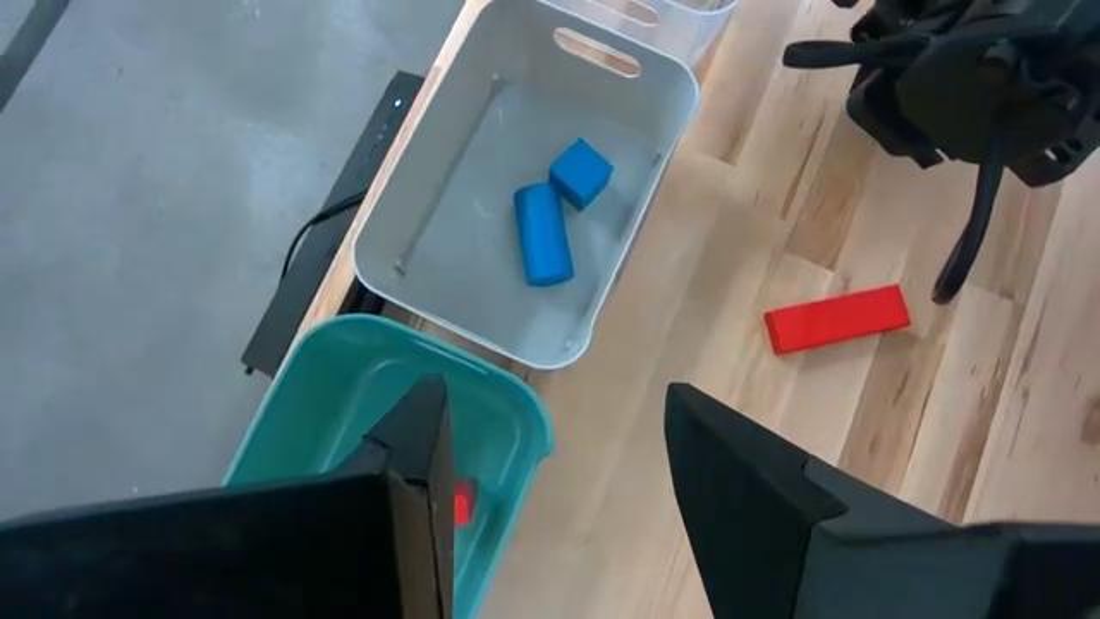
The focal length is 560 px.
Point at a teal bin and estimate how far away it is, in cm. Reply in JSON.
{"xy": [353, 367], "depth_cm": 34.9}
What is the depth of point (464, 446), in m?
0.36
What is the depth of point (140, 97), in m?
1.29
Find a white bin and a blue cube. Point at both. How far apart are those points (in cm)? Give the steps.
White bin: pixel (525, 100), depth: about 39.1 cm
Blue cube: pixel (581, 169), depth: about 35.4 cm
Offset in the image plane: about 7.0 cm
Depth offset = 39.1 - 35.4 = 3.7 cm
Distance = sqrt(offset in the image plane^2 + depth offset^2) = sqrt(7.0^2 + 3.7^2) = 7.9 cm
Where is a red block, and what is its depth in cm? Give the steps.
Position in the image: (812, 325)
Edge pixels: (770, 334), (904, 304)
Size in the image = sqrt((904 - 770)^2 + (334 - 304)^2) = 137 px
Actual size: about 9.2 cm
Distance = focal length * actual size / size in the image = 560 * 9.2 / 137 = 37.6 cm
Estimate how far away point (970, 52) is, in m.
0.24
